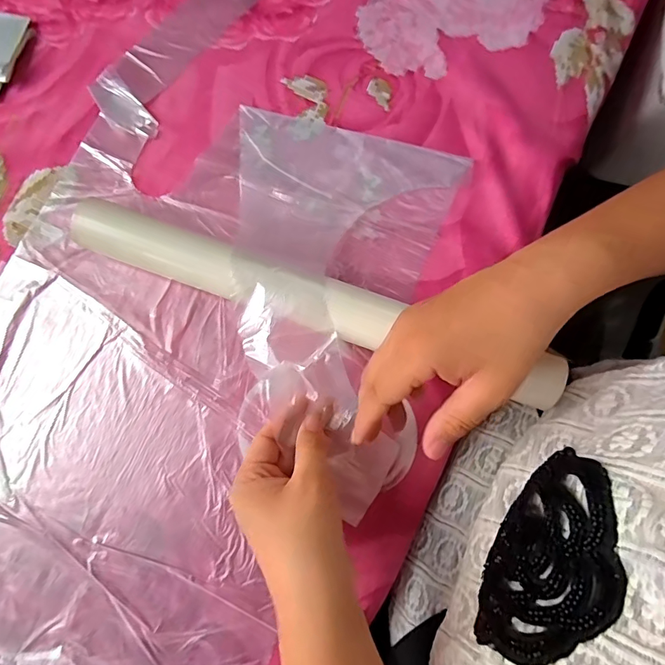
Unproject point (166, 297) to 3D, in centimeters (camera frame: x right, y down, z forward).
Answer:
(-12.9, -2.7, 33.6)

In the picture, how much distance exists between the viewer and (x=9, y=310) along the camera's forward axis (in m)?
0.33

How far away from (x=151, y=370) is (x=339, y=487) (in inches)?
6.43

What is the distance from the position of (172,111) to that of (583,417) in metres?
0.39

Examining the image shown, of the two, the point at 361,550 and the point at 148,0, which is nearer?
the point at 361,550

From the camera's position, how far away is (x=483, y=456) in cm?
32.3

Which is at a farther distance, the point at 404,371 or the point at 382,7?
the point at 382,7

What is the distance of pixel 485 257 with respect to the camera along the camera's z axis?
34.2 cm

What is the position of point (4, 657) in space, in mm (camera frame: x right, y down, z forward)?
(-218, 216, 288)

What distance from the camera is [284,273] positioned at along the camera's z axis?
0.993 ft

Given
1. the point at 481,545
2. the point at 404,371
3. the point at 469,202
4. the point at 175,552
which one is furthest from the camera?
the point at 469,202

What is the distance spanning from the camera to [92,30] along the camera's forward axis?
0.38m

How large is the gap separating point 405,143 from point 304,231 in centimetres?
11.0

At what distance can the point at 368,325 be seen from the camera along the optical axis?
0.30m

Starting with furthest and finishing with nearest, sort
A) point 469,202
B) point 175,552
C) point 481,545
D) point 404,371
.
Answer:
point 469,202
point 175,552
point 481,545
point 404,371

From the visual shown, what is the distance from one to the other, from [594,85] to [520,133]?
87mm

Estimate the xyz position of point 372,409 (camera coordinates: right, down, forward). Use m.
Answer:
(0.022, 0.043, 0.244)

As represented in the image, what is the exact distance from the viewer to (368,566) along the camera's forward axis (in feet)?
1.00

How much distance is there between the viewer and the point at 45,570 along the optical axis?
30.1 cm

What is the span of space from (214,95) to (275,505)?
0.33 meters

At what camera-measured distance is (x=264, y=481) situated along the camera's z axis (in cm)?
26.2

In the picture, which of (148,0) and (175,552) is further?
(148,0)

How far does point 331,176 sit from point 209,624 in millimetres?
341
